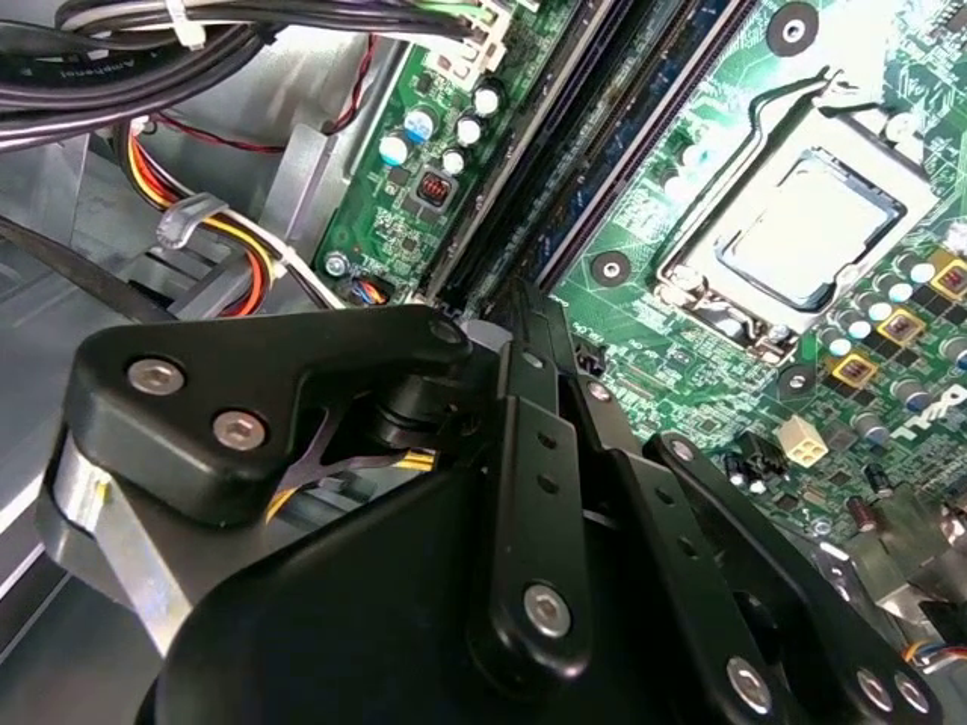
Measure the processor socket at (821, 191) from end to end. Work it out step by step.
Actual span ≈ 7.2 cm
Edges: (730, 338), (873, 109)
Span in pixels = sqrt((873 - 730)^2 + (338 - 109)^2) = 270 px
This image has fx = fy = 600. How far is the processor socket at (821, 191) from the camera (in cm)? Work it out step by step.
Depth = focal length * actual span / span in pixels = 600 * 7.2 / 270 = 16.0 cm
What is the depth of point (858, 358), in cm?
18.3
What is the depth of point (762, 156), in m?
0.16
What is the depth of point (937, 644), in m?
0.20
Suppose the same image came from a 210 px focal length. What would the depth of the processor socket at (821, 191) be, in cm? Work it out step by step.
Depth = focal length * actual span / span in pixels = 210 * 7.2 / 270 = 5.6 cm
